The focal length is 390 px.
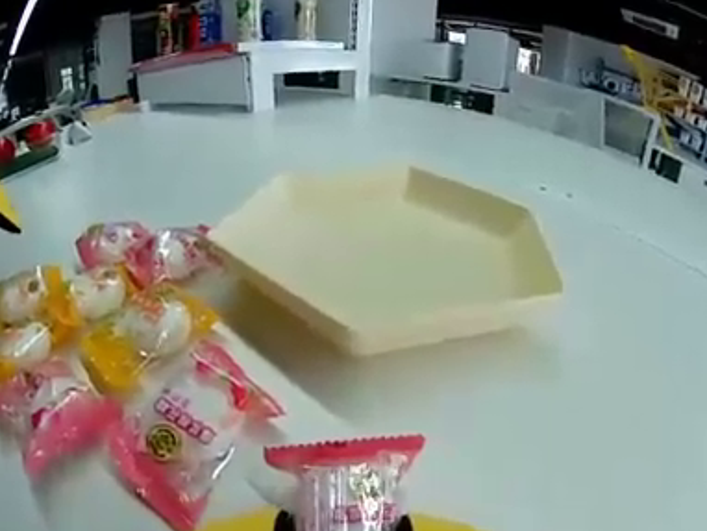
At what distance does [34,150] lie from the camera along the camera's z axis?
22.67 inches

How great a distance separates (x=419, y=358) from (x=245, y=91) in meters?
0.806

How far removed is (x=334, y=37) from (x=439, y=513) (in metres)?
1.120

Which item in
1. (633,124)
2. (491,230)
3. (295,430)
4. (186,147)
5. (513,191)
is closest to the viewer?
(295,430)

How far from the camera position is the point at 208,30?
0.924m

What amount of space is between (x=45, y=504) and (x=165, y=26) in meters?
1.425

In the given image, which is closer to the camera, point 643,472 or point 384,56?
point 643,472

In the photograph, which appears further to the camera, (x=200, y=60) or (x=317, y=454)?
(x=200, y=60)

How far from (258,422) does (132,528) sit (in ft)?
0.219

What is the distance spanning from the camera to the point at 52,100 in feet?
12.794

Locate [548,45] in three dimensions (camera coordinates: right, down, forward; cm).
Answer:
(269.2, -320.7, 435.9)

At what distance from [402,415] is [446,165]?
37.4cm

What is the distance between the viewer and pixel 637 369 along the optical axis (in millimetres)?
175

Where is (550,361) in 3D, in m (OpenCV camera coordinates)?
(0.103, 0.046, 0.179)

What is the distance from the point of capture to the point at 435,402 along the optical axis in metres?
0.156

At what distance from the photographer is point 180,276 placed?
0.219 m

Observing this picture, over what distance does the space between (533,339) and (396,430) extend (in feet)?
0.325

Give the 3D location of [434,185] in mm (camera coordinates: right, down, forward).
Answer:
(65, -66, 312)

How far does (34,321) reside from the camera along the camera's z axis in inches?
6.50

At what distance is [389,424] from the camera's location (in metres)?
0.146

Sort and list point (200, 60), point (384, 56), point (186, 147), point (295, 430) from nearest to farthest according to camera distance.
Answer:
point (295, 430)
point (186, 147)
point (200, 60)
point (384, 56)

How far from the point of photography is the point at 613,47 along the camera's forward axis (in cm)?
385.2

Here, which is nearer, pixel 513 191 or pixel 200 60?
pixel 513 191
